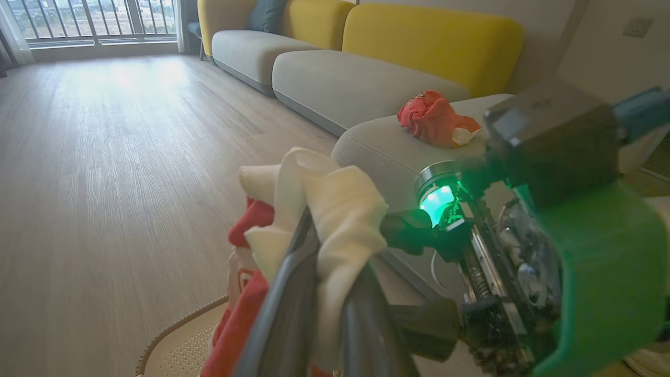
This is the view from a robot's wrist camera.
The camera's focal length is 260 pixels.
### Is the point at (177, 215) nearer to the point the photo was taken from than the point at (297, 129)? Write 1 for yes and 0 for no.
1

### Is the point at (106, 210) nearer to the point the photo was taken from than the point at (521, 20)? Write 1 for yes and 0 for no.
1

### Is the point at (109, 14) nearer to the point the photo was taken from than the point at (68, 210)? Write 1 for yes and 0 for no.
0

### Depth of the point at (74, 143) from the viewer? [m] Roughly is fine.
1.19

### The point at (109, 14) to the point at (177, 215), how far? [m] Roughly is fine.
3.51

